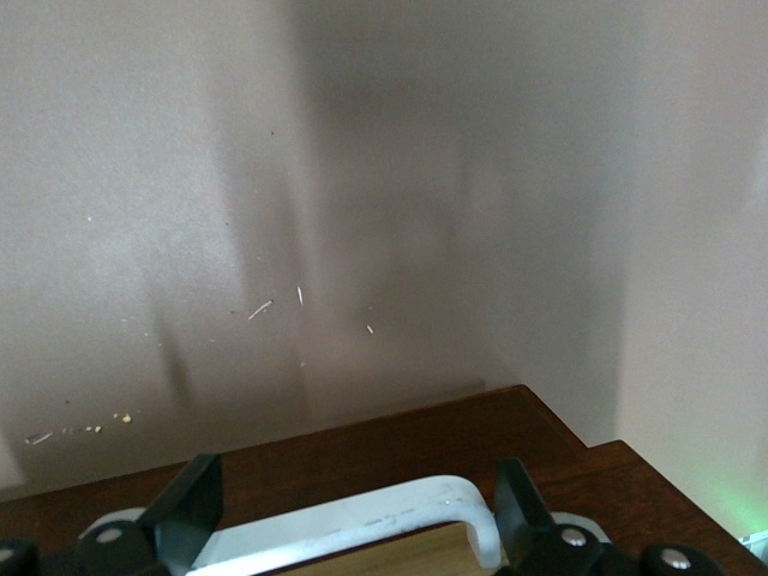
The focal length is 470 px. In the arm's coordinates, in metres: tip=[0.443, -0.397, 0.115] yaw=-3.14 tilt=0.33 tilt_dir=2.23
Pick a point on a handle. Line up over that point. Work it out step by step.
Handle: at (360, 528)
Going straight down, the gripper lands at: (358, 469)
Gap right in the picture ≈ -0.004 m
Gap up in the picture ≈ 0.004 m
Picture right, in the arm's axes = (cos(yaw), sin(yaw)) = (cos(-3.14), sin(-3.14)) = (-1.000, -0.002)
Picture up, in the arm's axes = (-sin(yaw), cos(yaw)) = (0.002, -1.000)
Move = gap right × picture right + gap up × picture up = -0.004 × (-1.000, -0.002) + 0.004 × (0.002, -1.000) = (0.004, -0.004) m
New position = tip + move = (0.443, -0.397) + (0.004, -0.004) = (0.447, -0.401) m
Length of the move = √(0.004² + (-0.004)²) = 0.006 m
Lined up before moving (within 0.02 m)? 0.006 < 0.02, so yes
